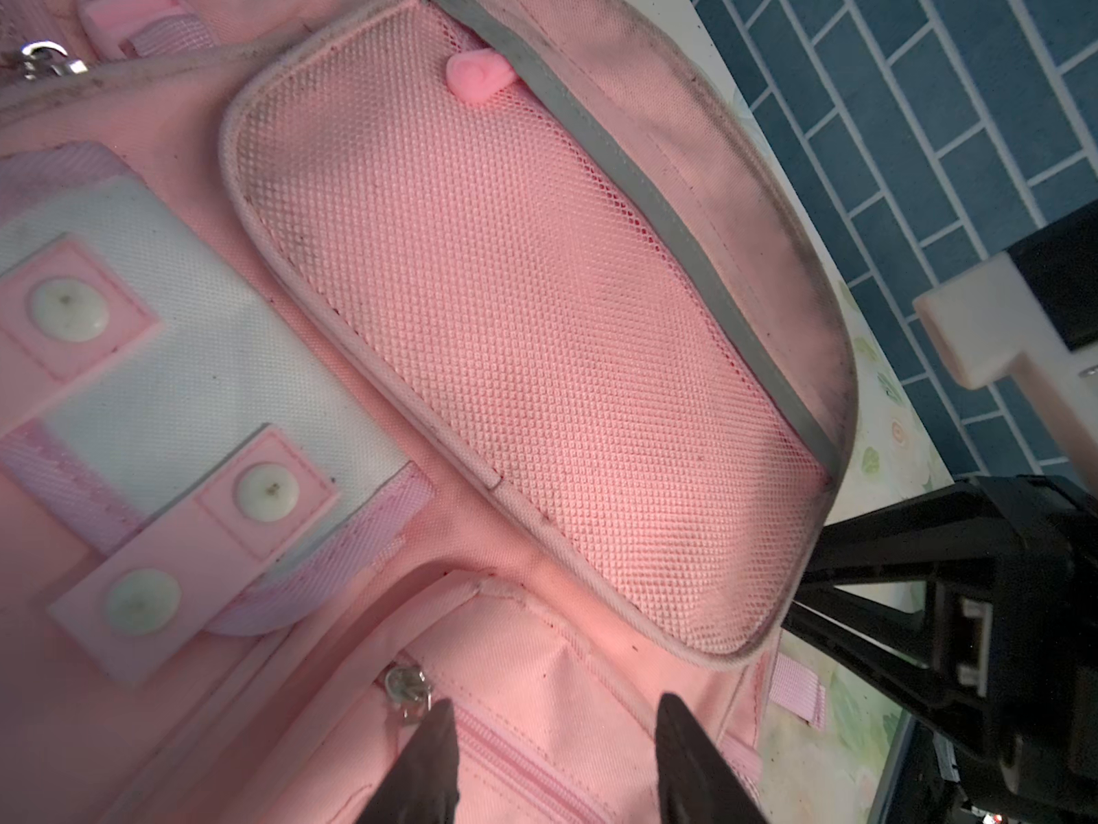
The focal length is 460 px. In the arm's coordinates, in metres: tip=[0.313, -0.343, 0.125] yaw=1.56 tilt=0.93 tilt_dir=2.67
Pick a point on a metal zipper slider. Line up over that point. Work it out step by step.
Metal zipper slider: at (405, 687)
Going straight down, the gripper lands at: (472, 688)
Offset right in the picture ≈ -0.018 m
Offset up in the picture ≈ 0.001 m
Picture right, in the arm's axes = (cos(yaw), sin(yaw)) = (cos(1.56), sin(1.56)) = (0.011, 1.000)
Picture up, in the arm's axes = (-sin(yaw), cos(yaw)) = (-1.000, 0.011)
Move = offset right · picture right + offset up · picture up = -0.018 · (0.011, 1.000) + 0.001 · (-1.000, 0.011) = (-0.001, -0.018) m
Target = tip + move = (0.313, -0.343) + (-0.001, -0.018) = (0.312, -0.361) m
Distance to move = √((-0.001)² + (-0.018)²) = 0.018 m
Lined up before the move (within 0.02 m)? 0.018 < 0.02, so yes
